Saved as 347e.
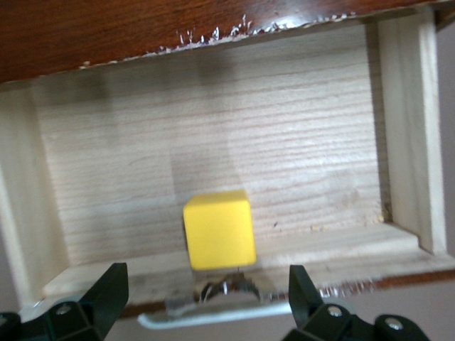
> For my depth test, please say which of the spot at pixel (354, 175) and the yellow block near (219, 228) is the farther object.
the spot at pixel (354, 175)
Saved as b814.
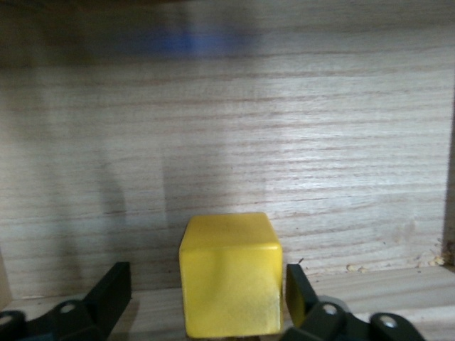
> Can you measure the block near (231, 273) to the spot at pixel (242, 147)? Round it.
8 centimeters
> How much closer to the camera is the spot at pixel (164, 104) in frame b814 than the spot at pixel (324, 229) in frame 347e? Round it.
8 centimeters
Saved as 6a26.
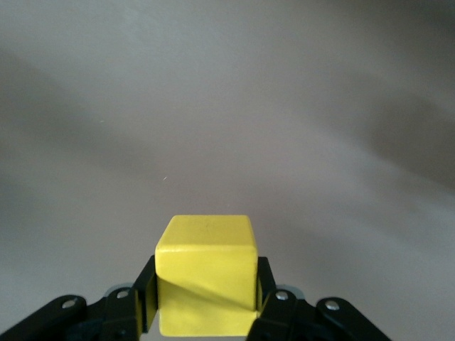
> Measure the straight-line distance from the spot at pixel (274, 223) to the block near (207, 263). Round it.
32 centimeters
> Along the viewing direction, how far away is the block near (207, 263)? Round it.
13 centimeters
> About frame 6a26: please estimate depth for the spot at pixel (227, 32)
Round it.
39 centimeters
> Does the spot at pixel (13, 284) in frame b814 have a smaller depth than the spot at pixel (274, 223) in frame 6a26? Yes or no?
yes
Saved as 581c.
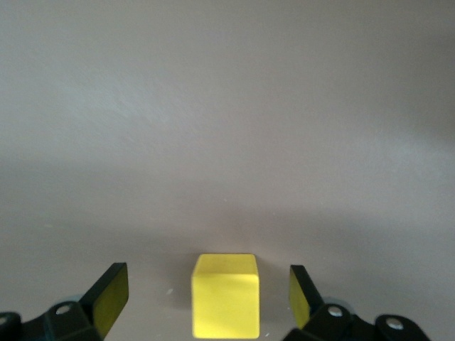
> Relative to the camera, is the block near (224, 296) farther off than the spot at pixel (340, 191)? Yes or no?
no
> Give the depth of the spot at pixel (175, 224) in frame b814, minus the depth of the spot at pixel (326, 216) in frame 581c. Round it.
-7 centimeters
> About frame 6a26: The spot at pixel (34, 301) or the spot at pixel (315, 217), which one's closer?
the spot at pixel (315, 217)
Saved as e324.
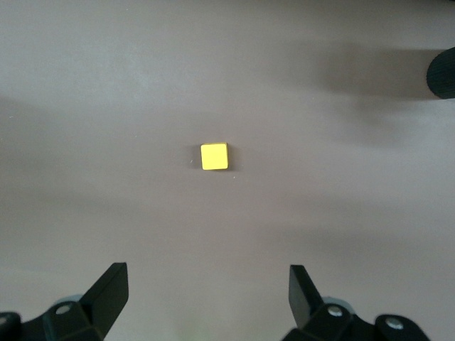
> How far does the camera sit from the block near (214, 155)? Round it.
54 centimeters
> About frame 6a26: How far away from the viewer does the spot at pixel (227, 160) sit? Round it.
43 centimeters
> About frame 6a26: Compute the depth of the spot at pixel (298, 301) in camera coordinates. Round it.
11 centimeters
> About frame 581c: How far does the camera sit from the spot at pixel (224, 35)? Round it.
25 centimeters
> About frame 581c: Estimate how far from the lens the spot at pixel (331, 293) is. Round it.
25 centimeters
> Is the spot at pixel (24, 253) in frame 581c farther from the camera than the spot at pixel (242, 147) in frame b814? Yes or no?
yes
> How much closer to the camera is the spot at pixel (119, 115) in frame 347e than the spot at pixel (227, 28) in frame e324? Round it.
30 centimeters
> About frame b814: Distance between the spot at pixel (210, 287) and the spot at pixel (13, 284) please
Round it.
14 centimeters
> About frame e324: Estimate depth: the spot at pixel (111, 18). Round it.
55 centimeters
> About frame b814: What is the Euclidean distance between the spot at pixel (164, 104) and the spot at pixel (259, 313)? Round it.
13 centimeters
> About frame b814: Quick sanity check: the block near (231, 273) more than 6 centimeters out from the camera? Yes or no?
yes
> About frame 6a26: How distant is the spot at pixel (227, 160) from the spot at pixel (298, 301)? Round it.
32 centimeters
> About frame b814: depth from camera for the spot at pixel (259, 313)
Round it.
14 centimeters
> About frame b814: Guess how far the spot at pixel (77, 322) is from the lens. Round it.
10 centimeters
